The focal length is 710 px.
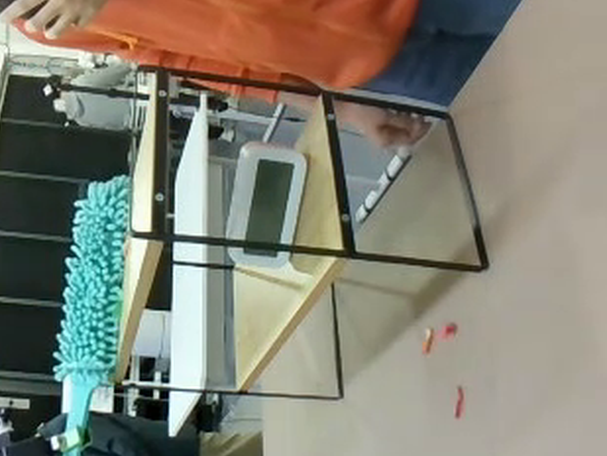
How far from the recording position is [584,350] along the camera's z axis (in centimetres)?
54.9

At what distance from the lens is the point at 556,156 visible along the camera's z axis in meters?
0.61

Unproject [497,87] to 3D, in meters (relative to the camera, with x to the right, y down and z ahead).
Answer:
(0.205, -0.148, 0.715)

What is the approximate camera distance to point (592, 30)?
57.2 cm

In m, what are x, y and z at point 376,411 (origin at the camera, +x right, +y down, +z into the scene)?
(0.099, 0.238, 0.904)

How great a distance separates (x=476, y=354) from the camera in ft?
2.31

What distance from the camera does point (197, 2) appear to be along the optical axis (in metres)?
0.83

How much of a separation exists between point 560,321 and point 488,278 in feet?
0.42

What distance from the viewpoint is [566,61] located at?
606 mm

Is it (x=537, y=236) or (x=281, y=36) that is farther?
(x=281, y=36)

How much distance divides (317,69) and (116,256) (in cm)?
36.1

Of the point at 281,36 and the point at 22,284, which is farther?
the point at 22,284

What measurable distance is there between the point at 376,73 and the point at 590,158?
1.422 feet

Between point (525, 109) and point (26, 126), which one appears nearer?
point (525, 109)

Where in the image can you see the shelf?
[222,262]

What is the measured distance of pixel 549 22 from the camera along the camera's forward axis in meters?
0.63

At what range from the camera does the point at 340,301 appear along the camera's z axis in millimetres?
1071

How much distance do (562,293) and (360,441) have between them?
1.480 ft
